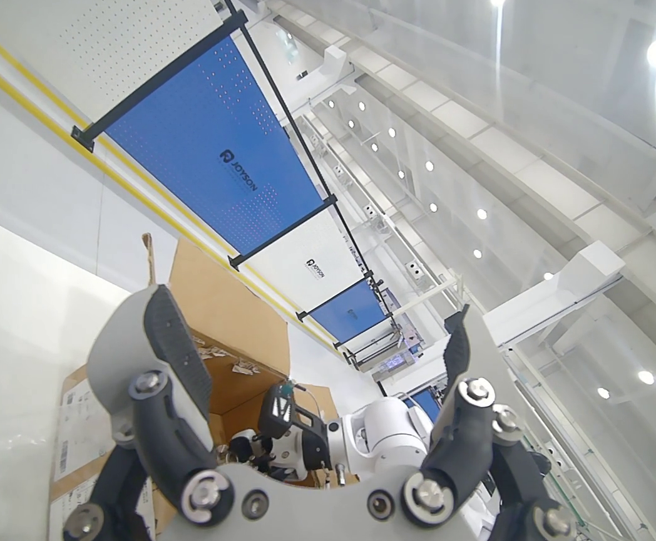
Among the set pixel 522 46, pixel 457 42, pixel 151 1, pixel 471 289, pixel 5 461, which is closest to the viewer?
pixel 5 461

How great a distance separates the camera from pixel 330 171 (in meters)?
7.365

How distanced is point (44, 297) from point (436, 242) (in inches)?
292.18

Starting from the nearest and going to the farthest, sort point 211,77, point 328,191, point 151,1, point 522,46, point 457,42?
point 151,1 → point 211,77 → point 328,191 → point 522,46 → point 457,42

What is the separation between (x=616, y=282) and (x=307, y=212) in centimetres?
473.9

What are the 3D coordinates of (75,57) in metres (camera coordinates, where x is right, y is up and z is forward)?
(-1.325, 1.125, 1.494)

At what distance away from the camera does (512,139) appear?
18.117 feet

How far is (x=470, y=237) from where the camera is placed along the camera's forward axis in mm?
6735

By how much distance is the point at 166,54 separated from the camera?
164.4cm

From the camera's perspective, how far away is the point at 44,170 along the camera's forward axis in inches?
53.29

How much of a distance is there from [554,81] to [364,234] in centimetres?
411.8

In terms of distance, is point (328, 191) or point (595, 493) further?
point (595, 493)

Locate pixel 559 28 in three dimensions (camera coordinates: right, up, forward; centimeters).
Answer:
(306.4, 322.7, 392.0)

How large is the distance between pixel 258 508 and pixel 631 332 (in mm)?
6505

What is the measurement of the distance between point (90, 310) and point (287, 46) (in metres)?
8.171

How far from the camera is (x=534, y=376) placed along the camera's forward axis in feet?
19.912

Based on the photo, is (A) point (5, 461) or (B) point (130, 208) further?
(B) point (130, 208)

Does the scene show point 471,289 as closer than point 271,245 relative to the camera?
No

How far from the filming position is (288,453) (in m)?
0.391

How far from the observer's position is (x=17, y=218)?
1085mm

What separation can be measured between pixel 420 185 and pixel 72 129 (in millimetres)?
6910

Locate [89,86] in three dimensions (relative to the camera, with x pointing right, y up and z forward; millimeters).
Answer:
(-1329, 1034, 1609)

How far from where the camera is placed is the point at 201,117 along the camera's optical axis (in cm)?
191.5
